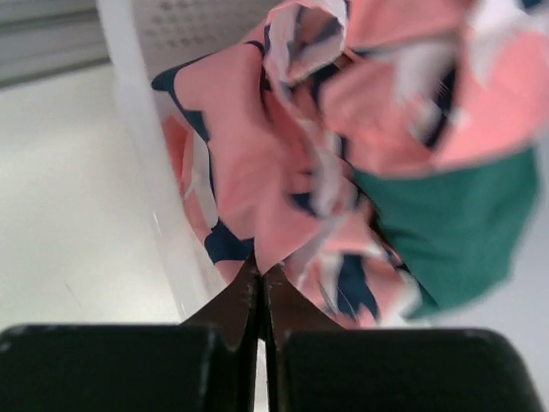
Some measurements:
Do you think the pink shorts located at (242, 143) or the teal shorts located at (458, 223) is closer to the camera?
Looks like the pink shorts.
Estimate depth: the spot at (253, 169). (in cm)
Its depth is about 15.4 cm.
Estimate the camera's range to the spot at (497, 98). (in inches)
The depth is 8.3 in.
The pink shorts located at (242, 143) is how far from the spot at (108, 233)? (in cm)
That's roughly 15.5 cm.
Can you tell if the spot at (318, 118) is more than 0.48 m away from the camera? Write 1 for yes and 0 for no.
0
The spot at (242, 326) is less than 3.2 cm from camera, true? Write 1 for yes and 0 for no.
0
